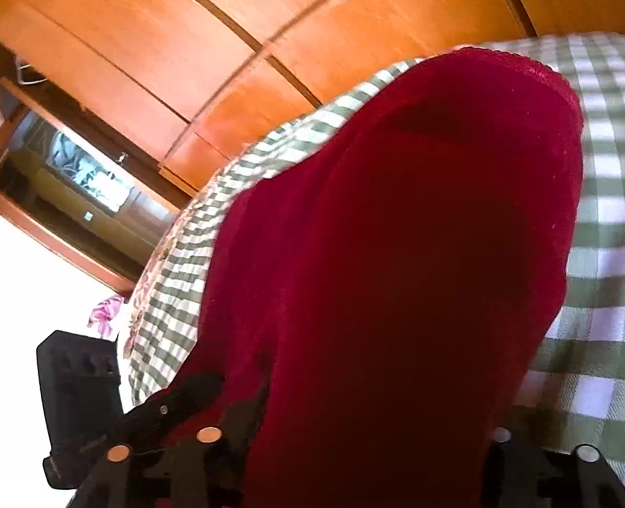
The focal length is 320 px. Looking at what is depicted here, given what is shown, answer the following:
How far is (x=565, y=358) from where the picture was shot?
0.09 m

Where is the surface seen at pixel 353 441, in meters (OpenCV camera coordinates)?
(0.008, 0.041, 0.062)

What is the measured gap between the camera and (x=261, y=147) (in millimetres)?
601

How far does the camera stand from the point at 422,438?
0.194 feet

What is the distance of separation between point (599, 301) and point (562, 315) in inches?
0.69

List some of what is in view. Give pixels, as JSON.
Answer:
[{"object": "dark red garment", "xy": [406, 260]}]

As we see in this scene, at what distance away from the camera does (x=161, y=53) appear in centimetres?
56.5

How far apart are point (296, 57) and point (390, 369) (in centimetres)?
56.7

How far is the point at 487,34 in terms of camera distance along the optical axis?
0.986ft

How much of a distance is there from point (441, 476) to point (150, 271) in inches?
29.55

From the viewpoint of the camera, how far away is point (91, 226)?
293.9cm

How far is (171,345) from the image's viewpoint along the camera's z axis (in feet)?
1.21

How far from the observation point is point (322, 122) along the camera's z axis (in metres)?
0.39

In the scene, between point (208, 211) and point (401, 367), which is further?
point (208, 211)

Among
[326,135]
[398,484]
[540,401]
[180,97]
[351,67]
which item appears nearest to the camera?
[398,484]

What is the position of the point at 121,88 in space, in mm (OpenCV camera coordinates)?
(-572, -499, 727)

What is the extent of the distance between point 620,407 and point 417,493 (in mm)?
82

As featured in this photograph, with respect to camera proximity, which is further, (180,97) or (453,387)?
(180,97)
